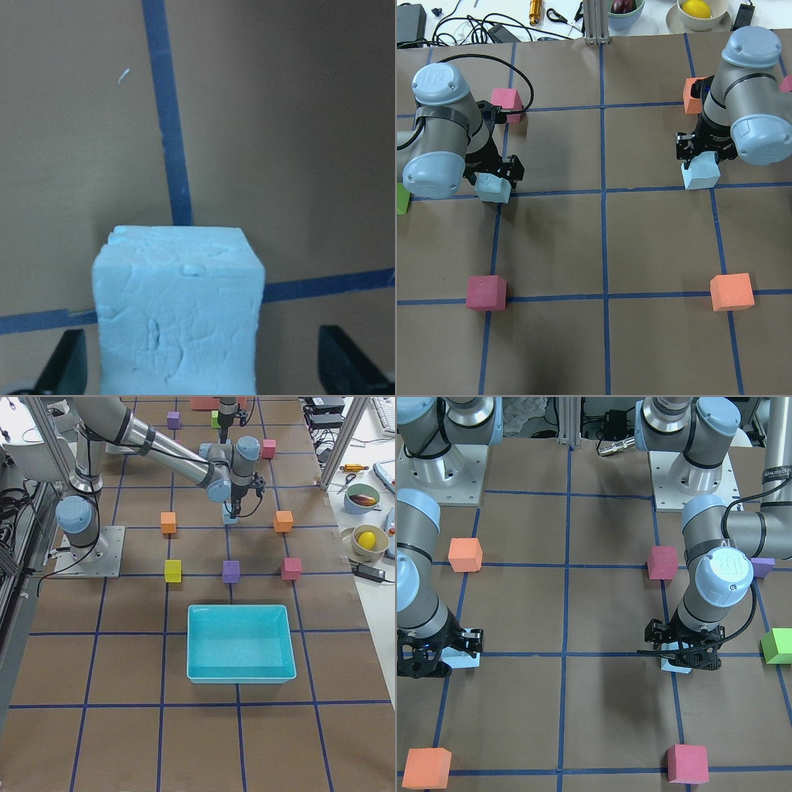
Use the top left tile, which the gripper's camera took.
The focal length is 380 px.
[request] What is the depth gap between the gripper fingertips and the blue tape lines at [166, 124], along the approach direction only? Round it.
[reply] The blue tape lines at [166, 124]: 3 cm.
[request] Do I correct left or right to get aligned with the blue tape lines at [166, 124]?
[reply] Left, I think.
